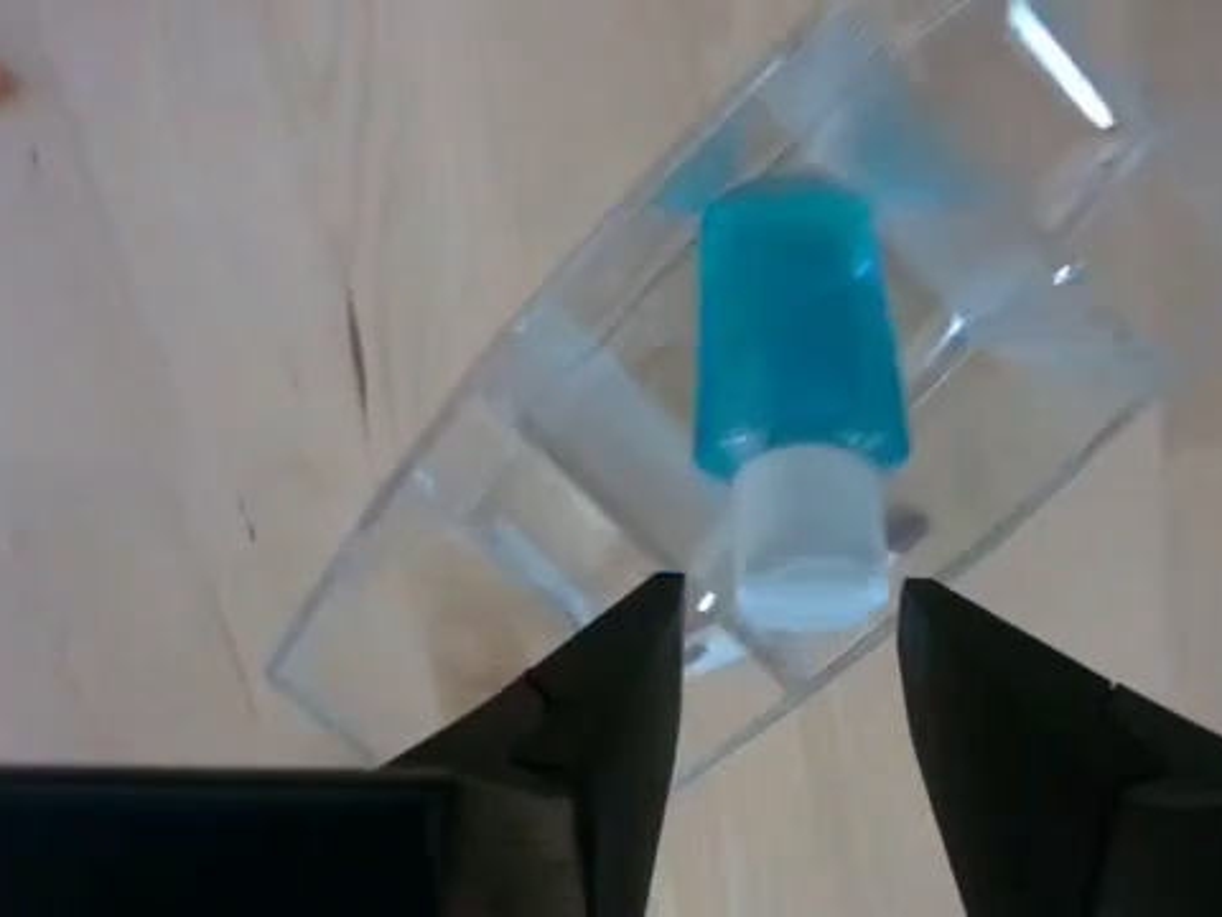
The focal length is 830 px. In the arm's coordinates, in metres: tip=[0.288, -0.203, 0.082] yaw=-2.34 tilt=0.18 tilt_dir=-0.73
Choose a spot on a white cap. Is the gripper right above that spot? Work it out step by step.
White cap: at (810, 541)
Going straight down, the gripper lands at: (789, 610)
Offset right in the picture: about 0.002 m
Offset up in the picture: about 0.011 m
Picture right, in the arm's axes = (cos(yaw), sin(yaw)) = (cos(-2.34), sin(-2.34)) = (-0.696, -0.718)
Picture up, in the arm's axes = (-sin(yaw), cos(yaw)) = (0.718, -0.696)
Move = offset right * picture right + offset up * picture up = 0.002 * (-0.696, -0.718) + 0.011 * (0.718, -0.696) = (0.007, -0.009) m
New position = tip + move = (0.288, -0.203) + (0.007, -0.009) = (0.295, -0.212) m
Length of the move = sqrt(0.007^2 + (-0.009)^2) = 0.011 m
Lined up (within 0.02 m)? 0.011 < 0.02, so yes
